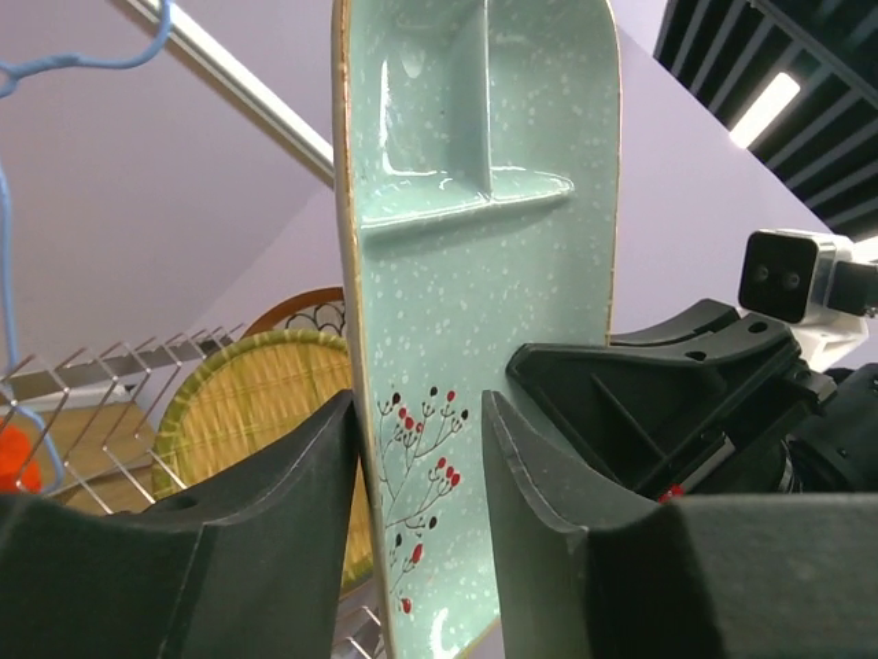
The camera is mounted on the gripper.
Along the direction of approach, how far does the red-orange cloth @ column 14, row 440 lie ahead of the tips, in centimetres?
7.5
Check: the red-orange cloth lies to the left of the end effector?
Yes.
